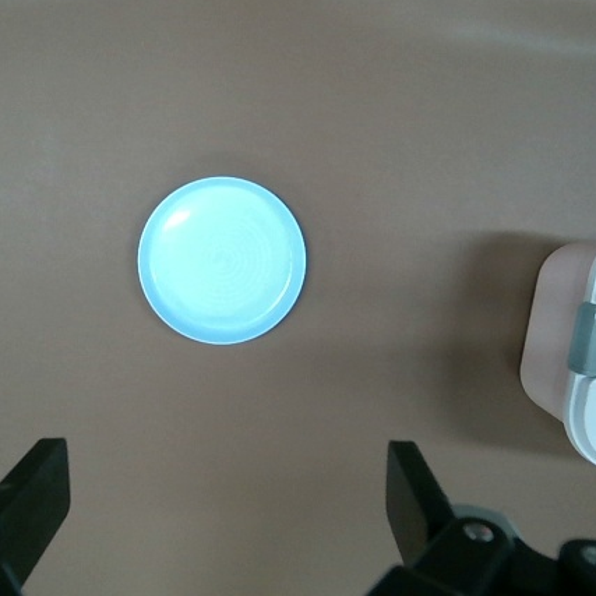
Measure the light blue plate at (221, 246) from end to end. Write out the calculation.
True size ≈ 18.5 cm
Edge pixels: (221, 177), (221, 344)
Apparent size = 344 - 177 = 167 px
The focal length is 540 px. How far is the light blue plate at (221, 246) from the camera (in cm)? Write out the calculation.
Distance = focal length × true size / apparent size = 540 × 18.5 / 167 = 59.8 cm
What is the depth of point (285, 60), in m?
0.608
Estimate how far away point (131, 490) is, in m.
0.630
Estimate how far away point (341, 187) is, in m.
0.620
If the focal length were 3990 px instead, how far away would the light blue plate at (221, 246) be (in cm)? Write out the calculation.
Distance = focal length × true size / apparent size = 3990 × 18.5 / 167 = 442.0 cm
